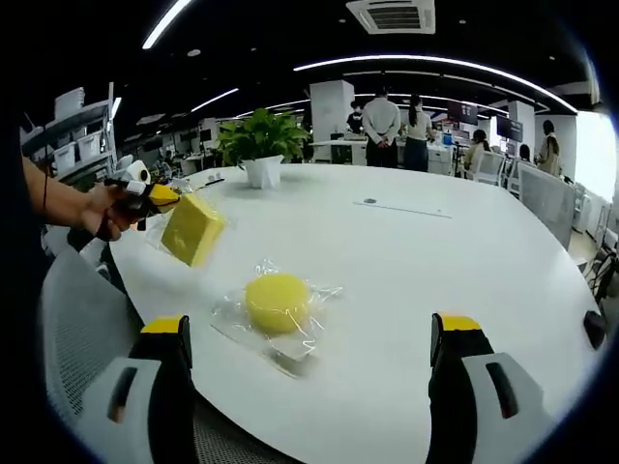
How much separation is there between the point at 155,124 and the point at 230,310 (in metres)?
6.995

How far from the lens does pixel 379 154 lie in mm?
2215

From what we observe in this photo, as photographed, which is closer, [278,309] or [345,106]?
[278,309]

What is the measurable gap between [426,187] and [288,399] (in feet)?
2.643

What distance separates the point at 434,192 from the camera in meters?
0.640

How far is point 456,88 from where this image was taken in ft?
12.128

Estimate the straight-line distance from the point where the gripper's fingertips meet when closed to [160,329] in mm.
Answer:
103

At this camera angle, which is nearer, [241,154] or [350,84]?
[241,154]

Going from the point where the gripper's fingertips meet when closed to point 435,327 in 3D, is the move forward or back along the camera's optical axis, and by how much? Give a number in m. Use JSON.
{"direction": "back", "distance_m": 0.041}

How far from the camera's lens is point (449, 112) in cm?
218.7

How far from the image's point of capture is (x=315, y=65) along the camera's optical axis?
329.2 cm

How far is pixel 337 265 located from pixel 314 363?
0.179 m

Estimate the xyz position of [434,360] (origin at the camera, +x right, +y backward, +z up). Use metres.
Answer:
(0.060, -0.070, -0.064)

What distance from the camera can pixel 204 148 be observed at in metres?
5.190

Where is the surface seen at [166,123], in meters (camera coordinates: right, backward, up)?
(-4.542, -4.582, 3.306)

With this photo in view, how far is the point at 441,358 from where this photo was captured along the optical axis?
6.1 cm

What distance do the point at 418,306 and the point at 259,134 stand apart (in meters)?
0.687

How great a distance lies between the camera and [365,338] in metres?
0.206

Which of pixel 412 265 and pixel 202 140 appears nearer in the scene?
pixel 412 265

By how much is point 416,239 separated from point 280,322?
1.035 feet

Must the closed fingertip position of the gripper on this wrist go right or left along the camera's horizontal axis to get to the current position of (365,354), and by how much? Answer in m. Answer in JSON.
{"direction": "right", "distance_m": 0.048}

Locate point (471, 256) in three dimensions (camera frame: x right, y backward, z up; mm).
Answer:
(313, -305, -56)

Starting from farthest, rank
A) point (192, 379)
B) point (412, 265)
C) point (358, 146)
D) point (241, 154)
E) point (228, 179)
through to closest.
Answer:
point (358, 146), point (228, 179), point (241, 154), point (412, 265), point (192, 379)

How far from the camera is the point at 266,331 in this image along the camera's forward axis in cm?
22.4

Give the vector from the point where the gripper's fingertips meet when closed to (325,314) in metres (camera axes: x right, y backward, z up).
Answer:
(0.007, -0.117, -0.056)

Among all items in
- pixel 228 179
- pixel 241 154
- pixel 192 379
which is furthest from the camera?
pixel 228 179

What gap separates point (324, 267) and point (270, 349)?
16.8 centimetres
